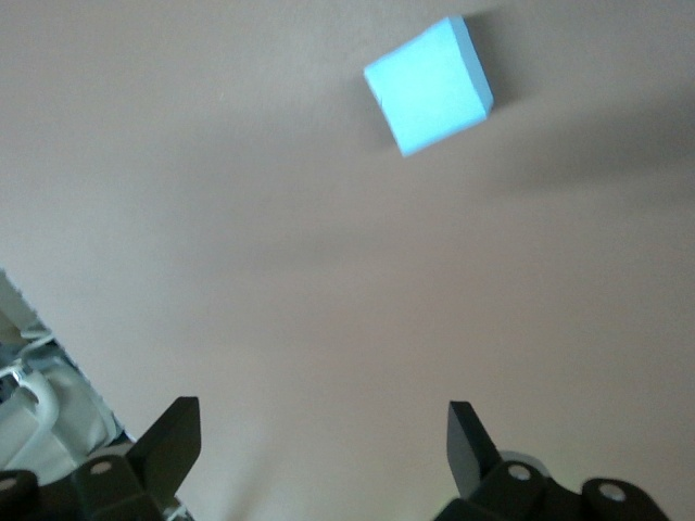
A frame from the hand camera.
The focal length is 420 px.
From the jaws, how far left or right is the light blue block (m)? Answer in JSON. Count left as positive.
Answer: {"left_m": -0.061}
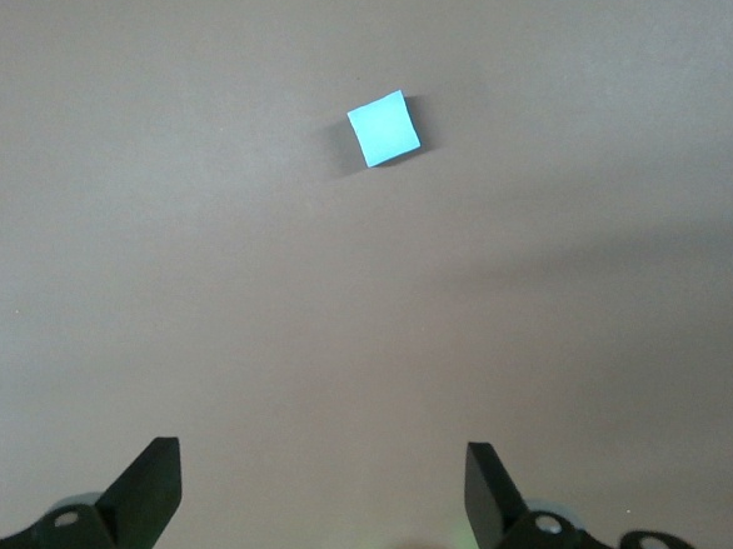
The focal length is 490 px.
From the jaws, how far left or right is the light blue block (m)? Answer in JSON. Use signs: + is left.
Answer: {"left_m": -0.039}
